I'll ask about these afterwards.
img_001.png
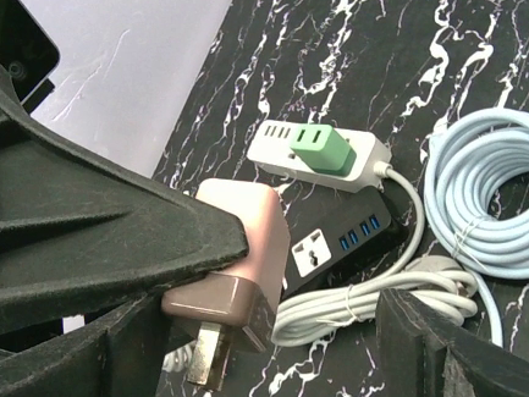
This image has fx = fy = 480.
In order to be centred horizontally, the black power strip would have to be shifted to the left.
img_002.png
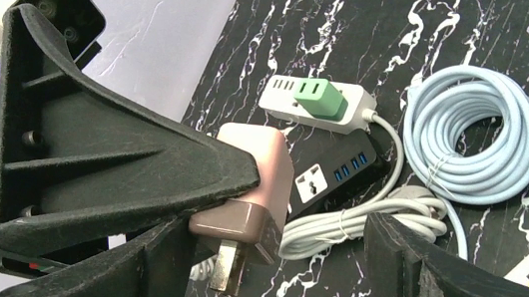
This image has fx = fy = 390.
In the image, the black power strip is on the right.
